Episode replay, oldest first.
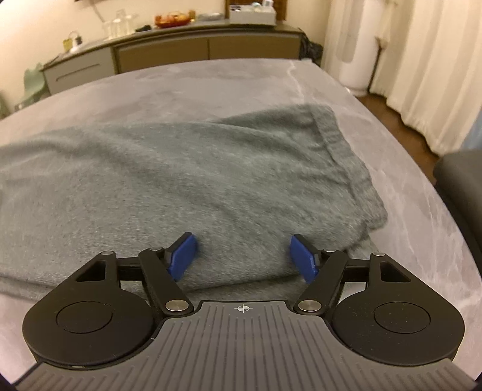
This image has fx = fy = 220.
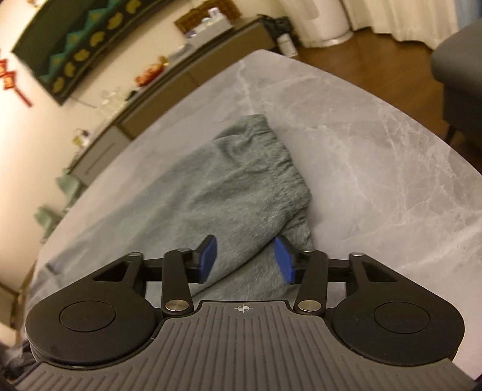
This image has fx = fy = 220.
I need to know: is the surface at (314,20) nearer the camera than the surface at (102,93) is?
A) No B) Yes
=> B
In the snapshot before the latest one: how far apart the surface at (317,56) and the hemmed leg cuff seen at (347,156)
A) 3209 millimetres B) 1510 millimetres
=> B
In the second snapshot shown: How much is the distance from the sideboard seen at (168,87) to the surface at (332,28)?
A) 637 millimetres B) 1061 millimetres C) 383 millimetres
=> B
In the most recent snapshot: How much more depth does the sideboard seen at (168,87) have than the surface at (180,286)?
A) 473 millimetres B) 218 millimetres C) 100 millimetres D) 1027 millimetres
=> D
